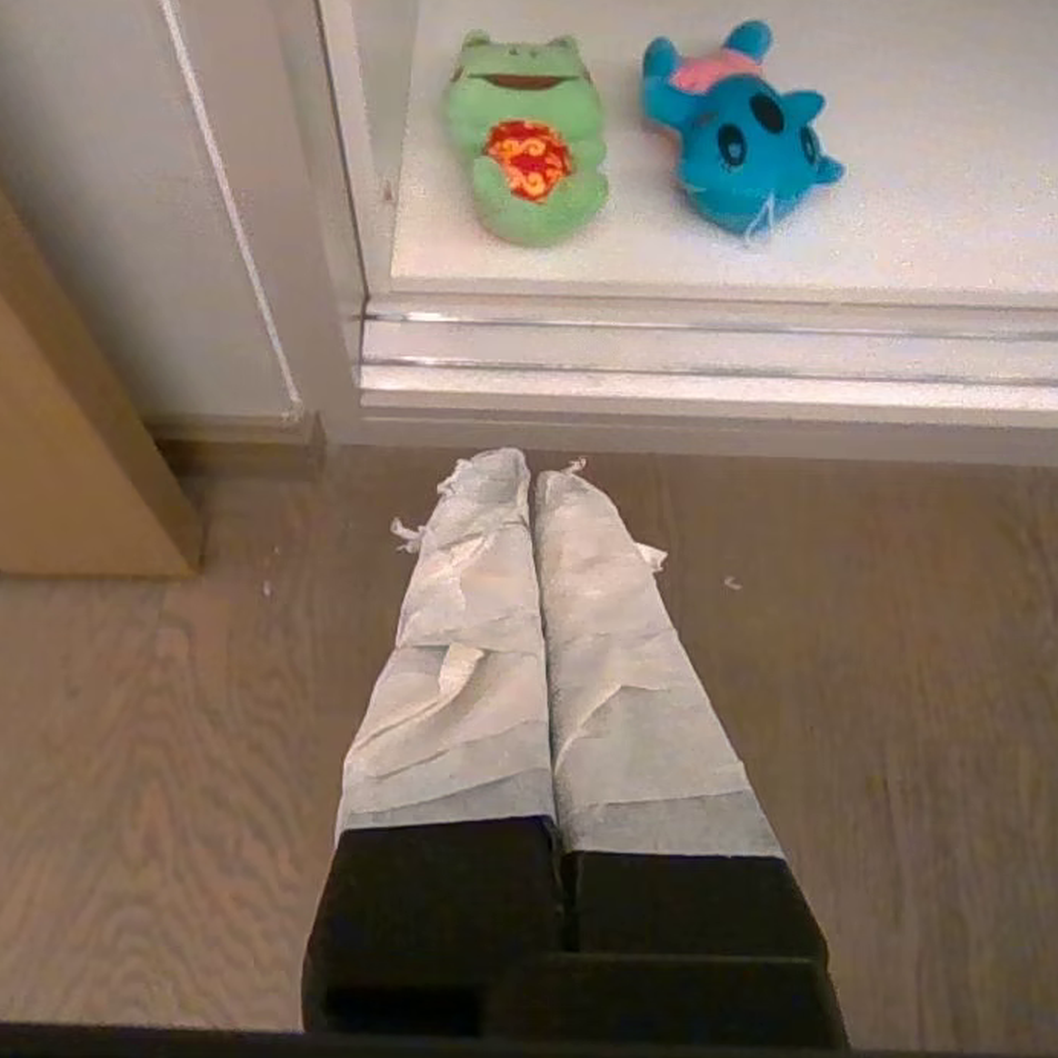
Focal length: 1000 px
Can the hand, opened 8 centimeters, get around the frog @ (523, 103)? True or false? false
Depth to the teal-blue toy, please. approx. 71.7 centimeters
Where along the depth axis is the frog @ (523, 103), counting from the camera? approx. 75.3 centimeters
